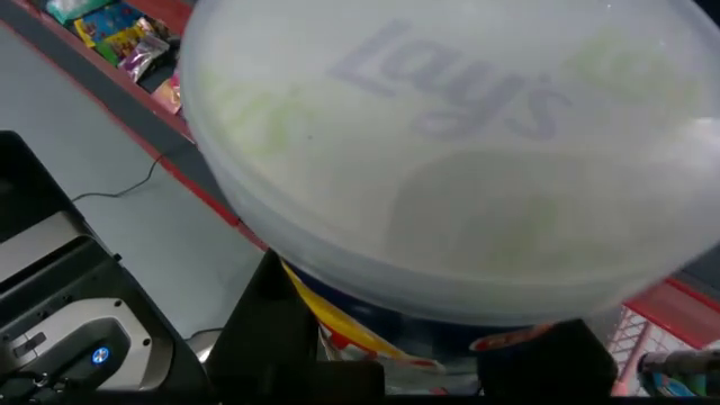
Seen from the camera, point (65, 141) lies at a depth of 1.5 m.
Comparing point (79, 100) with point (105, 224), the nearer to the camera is point (105, 224).
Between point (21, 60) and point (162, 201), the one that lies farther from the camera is point (21, 60).
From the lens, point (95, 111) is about 1.6 m away.
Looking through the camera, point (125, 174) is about 1.4 m away.
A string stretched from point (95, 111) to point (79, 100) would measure 0.1 m.
